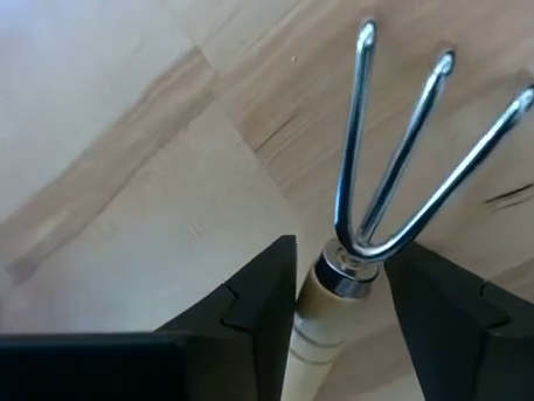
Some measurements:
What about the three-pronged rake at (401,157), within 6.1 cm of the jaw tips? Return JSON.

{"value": true}

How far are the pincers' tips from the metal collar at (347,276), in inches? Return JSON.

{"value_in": 0.7}

